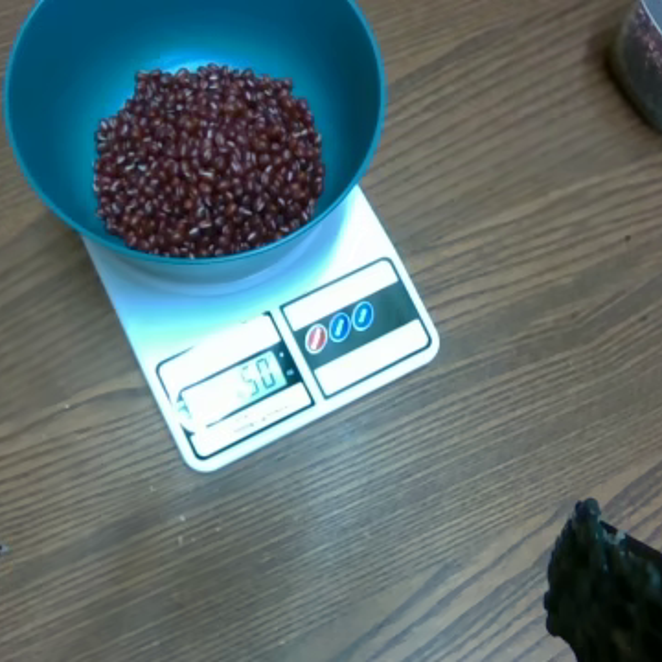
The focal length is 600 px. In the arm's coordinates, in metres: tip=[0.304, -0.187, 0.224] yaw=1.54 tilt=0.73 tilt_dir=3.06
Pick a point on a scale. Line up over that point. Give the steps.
Scale: at (296, 359)
Where the gripper would land: (257, 512)
Offset right in the image: about 0.020 m
Offset up in the image: about 0.079 m
Image right, in the arm's axes = (cos(yaw), sin(yaw)) = (cos(1.54), sin(1.54)) = (0.031, 1.000)
Image up, in the arm's axes = (-sin(yaw), cos(yaw)) = (-1.000, 0.031)
Move = offset right * image right + offset up * image up = 0.020 * (0.031, 1.000) + 0.079 * (-1.000, 0.031) = (-0.078, 0.022) m
Goal = tip + move = (0.304, -0.187) + (-0.078, 0.022) = (0.226, -0.165) m
Distance to move = sqrt((-0.078)^2 + 0.022^2) = 0.081 m
Lined up to begin with (within 0.02 m)? 0.081 >= 0.02, so no
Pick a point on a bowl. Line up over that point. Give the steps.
Bowl: at (39, 74)
Where the gripper would land: (257, 512)
Offset right in the image: about -0.106 m
Offset up in the image: about 0.195 m
Image right, in the arm's axes = (cos(yaw), sin(yaw)) = (cos(1.54), sin(1.54)) = (0.031, 1.000)
Image up, in the arm's axes = (-sin(yaw), cos(yaw)) = (-1.000, 0.031)
Move = offset right * image right + offset up * image up = -0.106 * (0.031, 1.000) + 0.195 * (-1.000, 0.031) = (-0.198, -0.100) m
Goal = tip + move = (0.304, -0.187) + (-0.198, -0.100) = (0.106, -0.287) m
Distance to move = sqrt((-0.198)^2 + (-0.100)^2) = 0.222 m
Lined up to begin with (within 0.02 m)? 0.222 >= 0.02, so no
